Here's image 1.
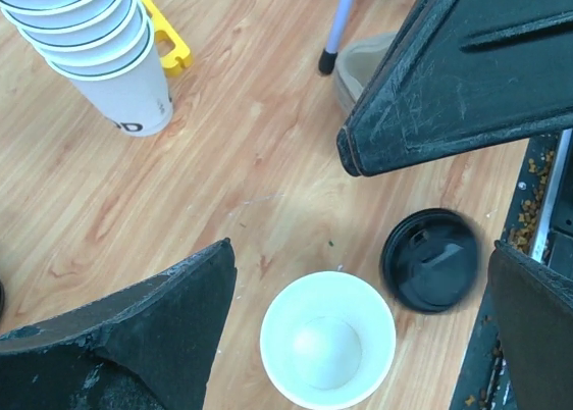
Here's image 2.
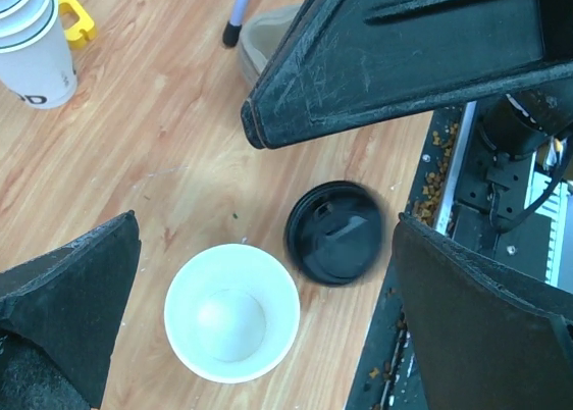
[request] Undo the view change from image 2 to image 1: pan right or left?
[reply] right
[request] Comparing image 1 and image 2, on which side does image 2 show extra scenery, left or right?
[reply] right
